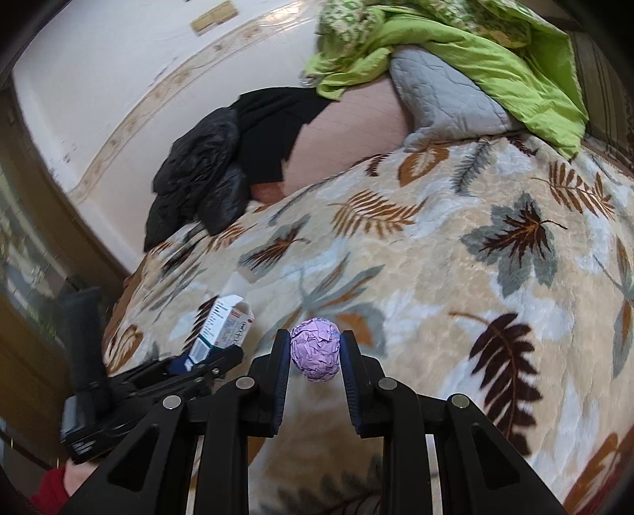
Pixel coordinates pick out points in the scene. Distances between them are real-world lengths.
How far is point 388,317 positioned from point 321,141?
1.645ft

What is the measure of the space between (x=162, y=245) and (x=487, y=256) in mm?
812

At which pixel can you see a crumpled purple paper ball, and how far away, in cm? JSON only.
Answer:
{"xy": [316, 352], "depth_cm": 11.9}

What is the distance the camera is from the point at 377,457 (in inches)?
5.19

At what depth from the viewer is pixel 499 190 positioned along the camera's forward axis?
25.9 cm

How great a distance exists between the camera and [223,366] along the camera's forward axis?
18.8 centimetres

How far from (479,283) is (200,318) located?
0.387 meters

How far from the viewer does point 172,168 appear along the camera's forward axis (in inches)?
23.50

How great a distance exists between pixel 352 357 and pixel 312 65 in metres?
0.754

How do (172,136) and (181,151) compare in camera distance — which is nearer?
(181,151)

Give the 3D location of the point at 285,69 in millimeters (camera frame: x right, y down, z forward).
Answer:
(-95, -717, 627)

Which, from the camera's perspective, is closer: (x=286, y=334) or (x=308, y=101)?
(x=286, y=334)

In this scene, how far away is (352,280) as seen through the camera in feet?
0.900

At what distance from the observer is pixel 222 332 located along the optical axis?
198mm

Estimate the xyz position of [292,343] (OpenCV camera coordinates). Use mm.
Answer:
(-10, 36, 123)

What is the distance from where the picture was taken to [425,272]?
9.26 inches

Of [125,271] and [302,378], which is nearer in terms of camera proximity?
[302,378]

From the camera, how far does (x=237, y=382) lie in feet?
0.263
